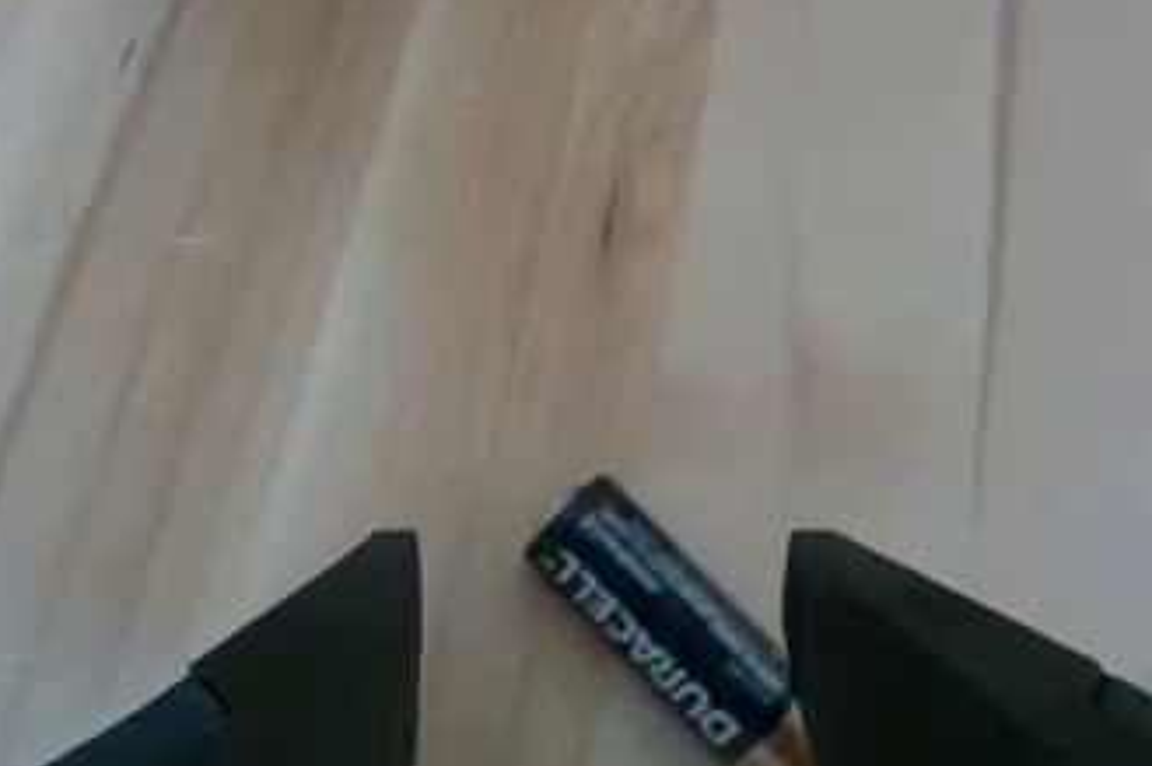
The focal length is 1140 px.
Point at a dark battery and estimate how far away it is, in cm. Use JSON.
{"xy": [611, 561], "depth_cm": 12.6}
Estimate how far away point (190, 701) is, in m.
0.072
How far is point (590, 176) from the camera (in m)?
0.156
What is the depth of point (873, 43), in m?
0.171
